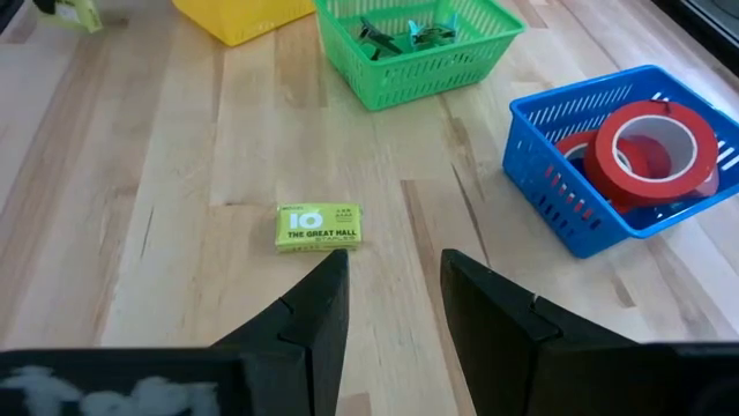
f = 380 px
Could a parallel gripper set to 50 millimetres close around the small yellow-green box @ (x=316, y=225)? (Y/N) Y.
